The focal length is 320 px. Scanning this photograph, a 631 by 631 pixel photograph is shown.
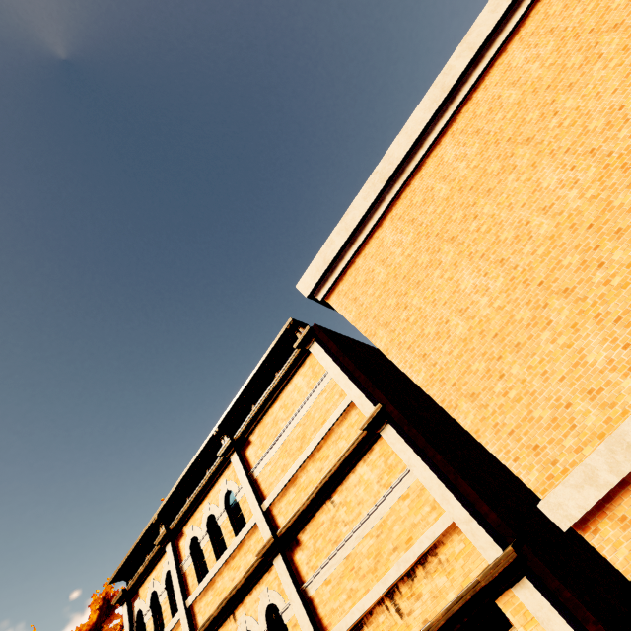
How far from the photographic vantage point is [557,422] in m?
4.83

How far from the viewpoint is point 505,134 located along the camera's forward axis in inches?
260

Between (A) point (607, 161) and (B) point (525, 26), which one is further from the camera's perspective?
(B) point (525, 26)

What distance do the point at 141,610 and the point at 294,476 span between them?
795cm

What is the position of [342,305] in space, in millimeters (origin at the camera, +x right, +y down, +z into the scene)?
(702, -268, 8164)

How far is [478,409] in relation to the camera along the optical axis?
5.55 m

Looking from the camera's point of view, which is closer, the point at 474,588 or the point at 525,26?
the point at 474,588

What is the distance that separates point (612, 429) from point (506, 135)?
5.78 metres

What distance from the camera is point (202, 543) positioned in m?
8.98

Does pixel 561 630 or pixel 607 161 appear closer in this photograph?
pixel 561 630

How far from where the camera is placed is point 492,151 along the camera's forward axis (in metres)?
6.70

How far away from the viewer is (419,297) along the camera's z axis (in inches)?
270

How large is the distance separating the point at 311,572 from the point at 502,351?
5.98 meters

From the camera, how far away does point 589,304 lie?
497cm

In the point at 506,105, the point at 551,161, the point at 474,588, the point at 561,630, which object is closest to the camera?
the point at 561,630

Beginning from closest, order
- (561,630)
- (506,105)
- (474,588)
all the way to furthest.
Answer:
(561,630)
(474,588)
(506,105)

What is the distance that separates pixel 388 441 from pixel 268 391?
3730 mm

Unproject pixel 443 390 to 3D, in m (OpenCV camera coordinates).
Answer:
(2.43, 1.44, 6.01)

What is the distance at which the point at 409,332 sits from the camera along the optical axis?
6.77 metres

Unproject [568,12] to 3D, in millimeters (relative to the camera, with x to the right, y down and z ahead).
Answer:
(5182, -6212, 6465)

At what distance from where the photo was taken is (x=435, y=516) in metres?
5.49

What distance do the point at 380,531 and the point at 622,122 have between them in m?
8.41

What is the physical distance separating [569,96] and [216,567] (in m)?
13.3
